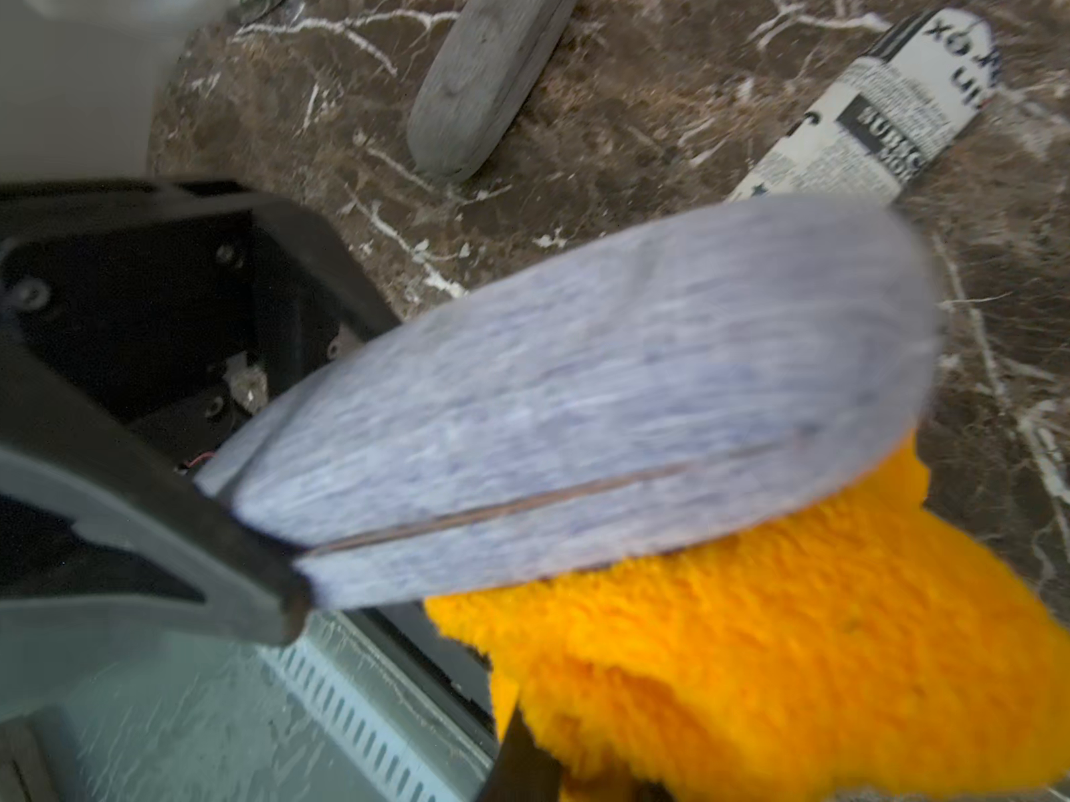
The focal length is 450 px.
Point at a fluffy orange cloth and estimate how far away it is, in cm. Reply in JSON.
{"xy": [834, 649], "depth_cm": 5.3}
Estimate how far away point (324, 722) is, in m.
0.315
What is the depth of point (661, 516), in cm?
5.3
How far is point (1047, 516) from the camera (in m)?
0.203
